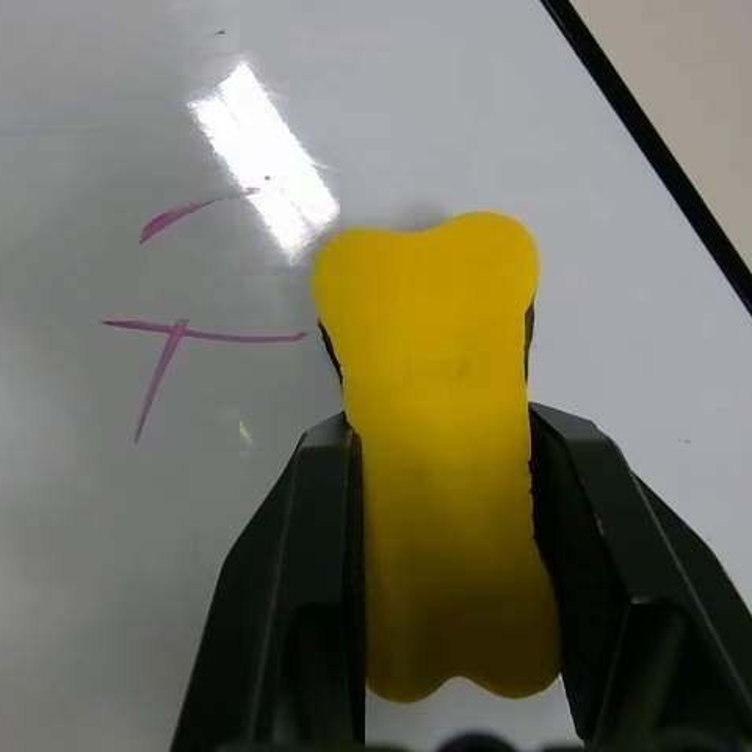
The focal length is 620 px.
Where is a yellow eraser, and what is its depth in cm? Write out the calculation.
Position in the image: (436, 455)
Edges: (423, 230), (447, 681)
Span in pixels = sqrt((447 - 423)^2 + (681 - 230)^2) = 452 px
True span ≈ 6.3 cm
Distance from the camera = focal length * true span / span in pixels = 620 * 6.3 / 452 = 8.6 cm
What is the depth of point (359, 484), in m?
0.08
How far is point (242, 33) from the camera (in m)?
0.12
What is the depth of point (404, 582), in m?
0.08
